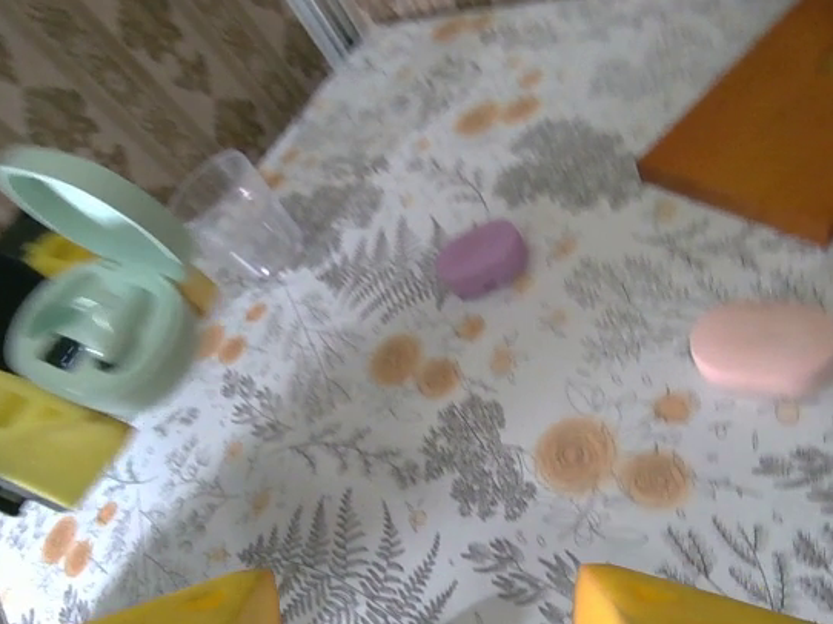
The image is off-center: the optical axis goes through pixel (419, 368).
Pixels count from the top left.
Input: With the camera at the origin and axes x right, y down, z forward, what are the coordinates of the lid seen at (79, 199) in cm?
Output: (-8.4, -4.2, 14.7)
